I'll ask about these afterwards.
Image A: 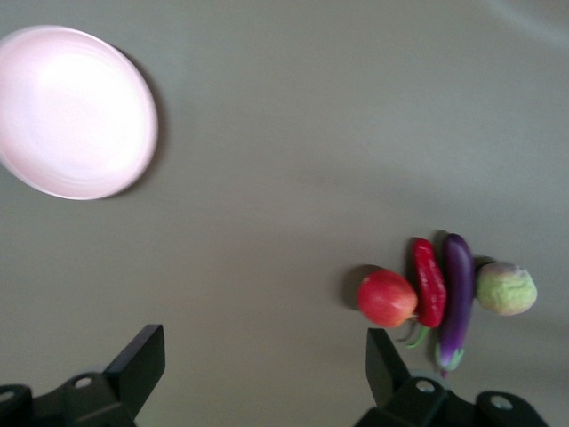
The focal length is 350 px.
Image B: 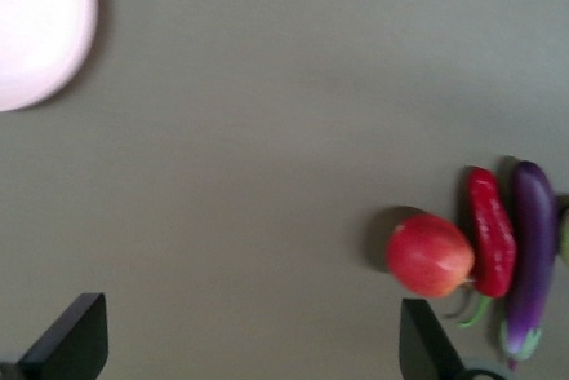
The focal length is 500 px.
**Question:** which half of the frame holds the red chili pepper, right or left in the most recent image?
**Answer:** right

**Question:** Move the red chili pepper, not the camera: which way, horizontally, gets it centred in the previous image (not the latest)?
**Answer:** left

